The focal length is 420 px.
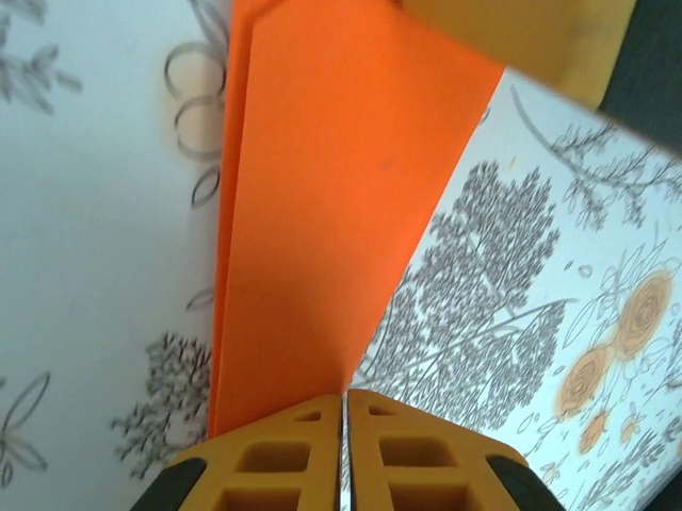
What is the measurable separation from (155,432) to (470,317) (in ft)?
0.26

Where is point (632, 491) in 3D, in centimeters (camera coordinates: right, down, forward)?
(16.6, 13.2, 23.4)

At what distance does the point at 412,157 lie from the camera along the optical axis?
8.5 centimetres

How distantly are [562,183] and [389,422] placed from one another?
8.5 centimetres

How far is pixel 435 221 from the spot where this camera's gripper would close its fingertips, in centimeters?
4.7

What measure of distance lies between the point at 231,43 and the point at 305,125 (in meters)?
0.02

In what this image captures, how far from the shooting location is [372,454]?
65 mm

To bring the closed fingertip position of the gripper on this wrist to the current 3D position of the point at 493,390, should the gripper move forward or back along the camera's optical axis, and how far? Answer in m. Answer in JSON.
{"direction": "forward", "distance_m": 0.036}

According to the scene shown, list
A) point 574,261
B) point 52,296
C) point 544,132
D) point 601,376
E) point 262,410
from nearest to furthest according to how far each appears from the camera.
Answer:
point 52,296
point 262,410
point 544,132
point 574,261
point 601,376

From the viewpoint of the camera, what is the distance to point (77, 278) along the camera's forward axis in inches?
2.46

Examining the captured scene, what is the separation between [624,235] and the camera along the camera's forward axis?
144 mm

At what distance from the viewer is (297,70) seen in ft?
0.22

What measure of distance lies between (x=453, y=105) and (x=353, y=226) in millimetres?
33

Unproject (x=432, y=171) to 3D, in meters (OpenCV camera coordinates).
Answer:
(0.020, -0.018, 0.090)

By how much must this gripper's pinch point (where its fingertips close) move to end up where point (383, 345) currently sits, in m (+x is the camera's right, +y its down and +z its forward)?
(0.009, -0.014, 0.006)

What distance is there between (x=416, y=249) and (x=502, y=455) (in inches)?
1.81

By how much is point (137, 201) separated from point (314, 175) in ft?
0.10

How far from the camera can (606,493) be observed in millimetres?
212

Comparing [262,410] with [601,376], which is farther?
[601,376]

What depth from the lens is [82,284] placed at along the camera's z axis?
0.06 m

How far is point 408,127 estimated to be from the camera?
82 millimetres

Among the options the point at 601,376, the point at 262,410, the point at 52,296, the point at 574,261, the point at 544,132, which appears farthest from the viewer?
the point at 601,376

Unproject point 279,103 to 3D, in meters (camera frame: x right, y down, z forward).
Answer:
(-0.009, -0.025, 0.067)

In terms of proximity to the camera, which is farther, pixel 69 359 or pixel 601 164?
pixel 601 164

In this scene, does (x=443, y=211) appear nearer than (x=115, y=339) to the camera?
No

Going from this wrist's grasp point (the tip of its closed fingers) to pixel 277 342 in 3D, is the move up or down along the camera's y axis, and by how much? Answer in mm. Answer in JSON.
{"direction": "up", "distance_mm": 18}

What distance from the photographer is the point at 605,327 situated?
6.20 inches
